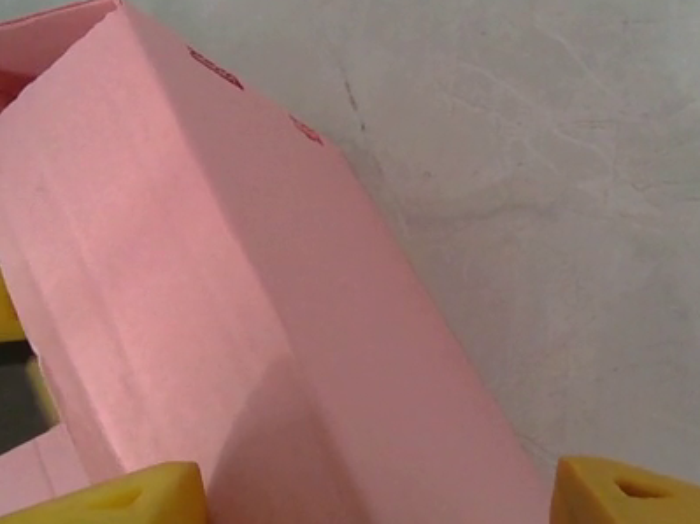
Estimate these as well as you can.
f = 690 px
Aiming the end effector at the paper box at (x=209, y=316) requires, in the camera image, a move up.
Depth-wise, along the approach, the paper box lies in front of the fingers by 1.8cm.
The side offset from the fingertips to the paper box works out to 2.5cm left.
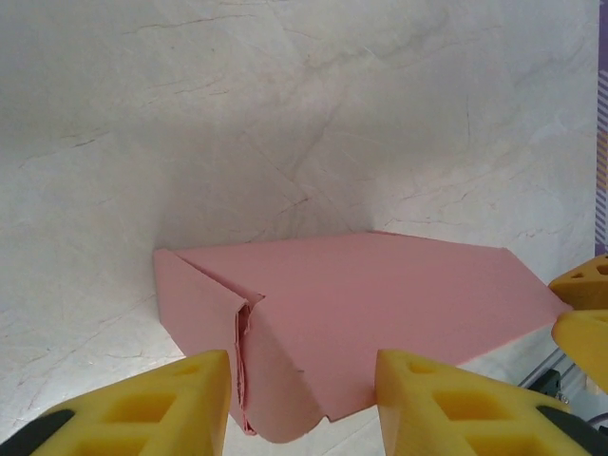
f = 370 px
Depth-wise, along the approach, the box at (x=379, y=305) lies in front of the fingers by 3.7cm.
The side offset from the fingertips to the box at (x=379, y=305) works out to 2.7cm right.
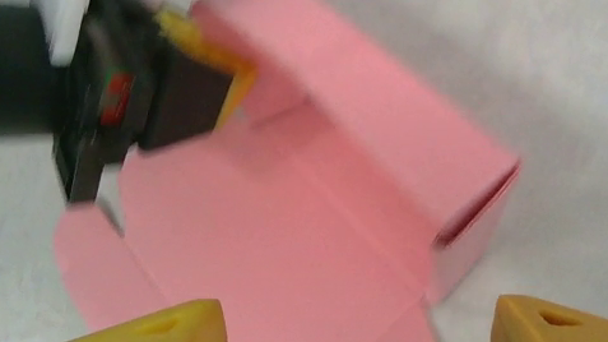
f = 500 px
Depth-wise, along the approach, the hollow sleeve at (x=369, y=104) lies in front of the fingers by 10.6cm.
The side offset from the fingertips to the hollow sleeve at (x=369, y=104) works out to 0.5cm right.
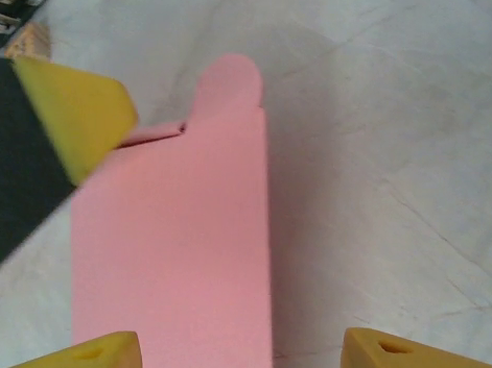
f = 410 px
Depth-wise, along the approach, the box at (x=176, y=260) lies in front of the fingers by 8.0cm.
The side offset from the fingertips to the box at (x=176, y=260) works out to 2.7cm left.
